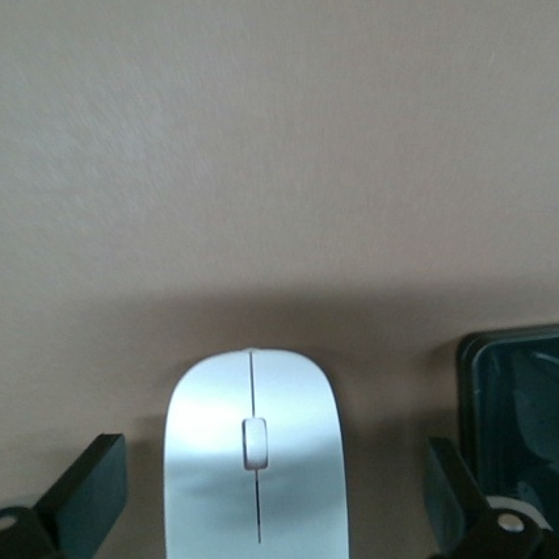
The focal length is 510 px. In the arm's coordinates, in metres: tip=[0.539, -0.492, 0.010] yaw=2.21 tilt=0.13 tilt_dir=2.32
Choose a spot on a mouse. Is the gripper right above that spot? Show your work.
Mouse: pixel (256, 496)
Where the gripper would land: (276, 448)
Gap right in the image ≈ -0.007 m
Gap up in the image ≈ -0.015 m
Image right, in the arm's axes = (cos(yaw), sin(yaw)) = (cos(2.21), sin(2.21)) = (-0.597, 0.803)
Image up, in the arm's axes = (-sin(yaw), cos(yaw)) = (-0.803, -0.597)
Move = gap right × image right + gap up × image up = -0.007 × (-0.597, 0.803) + (-0.015) × (-0.803, -0.597) = (0.016, 0.003) m
New position = tip + move = (0.539, -0.492) + (0.016, 0.003) = (0.555, -0.489) m
Length of the move = √(0.016² + 0.003²) = 0.016 m
Lined up (within 0.02 m)? 0.016 < 0.02, so yes
